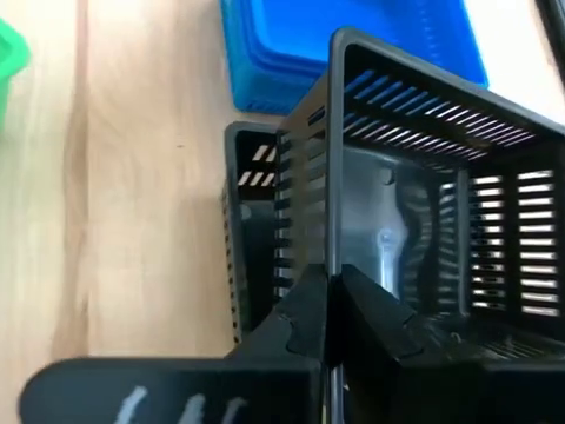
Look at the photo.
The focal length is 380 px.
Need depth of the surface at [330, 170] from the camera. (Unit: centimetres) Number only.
10.4
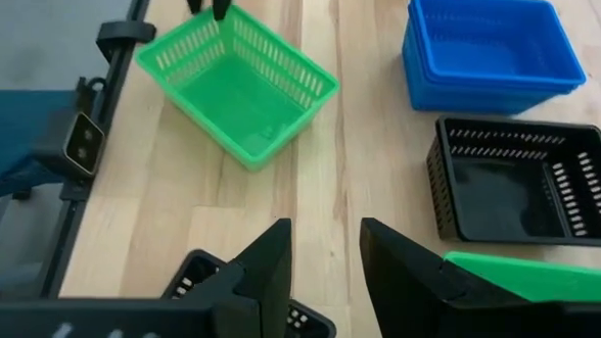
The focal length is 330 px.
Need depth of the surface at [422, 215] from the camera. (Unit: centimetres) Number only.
31.0
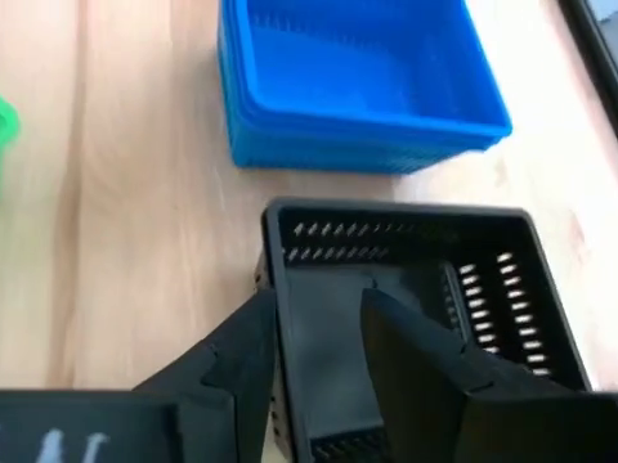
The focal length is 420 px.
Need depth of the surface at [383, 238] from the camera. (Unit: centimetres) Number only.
21.3
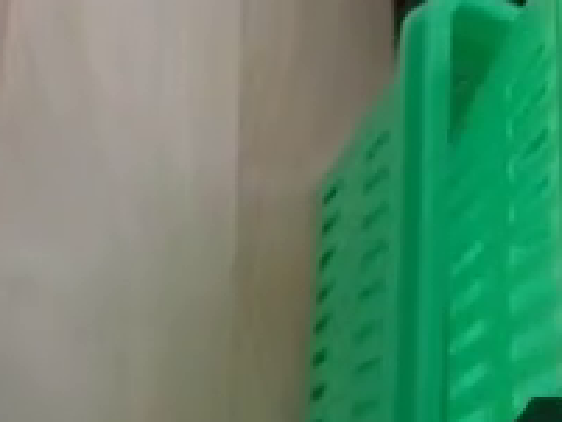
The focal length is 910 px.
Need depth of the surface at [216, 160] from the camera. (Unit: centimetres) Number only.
19.3
